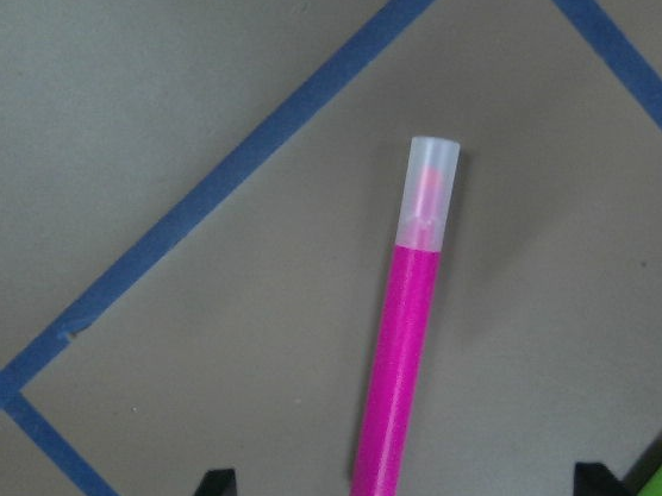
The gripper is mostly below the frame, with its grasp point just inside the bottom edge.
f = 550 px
Q1. Relative to the gripper, how far over to the left or right is the pink pen located at (433,155)? In centimetres, please.
A1. Close to 1.1cm right.

Q2. In the gripper's own coordinates, how far up or down is the pink pen located at (433,155) from its approach axis? In centimetres, please.
A2. About 9.6cm up.

Q3. how far in front of the tool tip is the pink pen located at (433,155), along the approach
In centimetres, please.
A3. Approximately 2.2cm.

